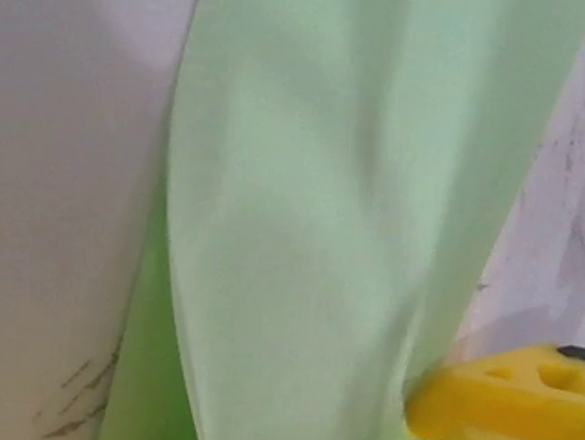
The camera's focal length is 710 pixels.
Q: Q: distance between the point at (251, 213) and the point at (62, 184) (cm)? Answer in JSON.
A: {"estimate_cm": 3.0}
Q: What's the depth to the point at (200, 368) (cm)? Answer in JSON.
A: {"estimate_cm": 9.0}
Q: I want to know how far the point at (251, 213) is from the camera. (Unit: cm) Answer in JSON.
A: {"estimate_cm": 9.0}
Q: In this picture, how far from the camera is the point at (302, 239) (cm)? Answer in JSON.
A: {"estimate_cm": 10.0}
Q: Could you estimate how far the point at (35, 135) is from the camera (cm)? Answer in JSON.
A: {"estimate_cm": 6.1}
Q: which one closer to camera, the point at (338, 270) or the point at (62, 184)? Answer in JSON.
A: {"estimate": "point at (62, 184)"}
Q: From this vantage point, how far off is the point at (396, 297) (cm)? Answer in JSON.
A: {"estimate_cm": 12.9}
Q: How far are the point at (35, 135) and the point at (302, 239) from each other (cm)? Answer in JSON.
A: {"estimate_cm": 4.7}
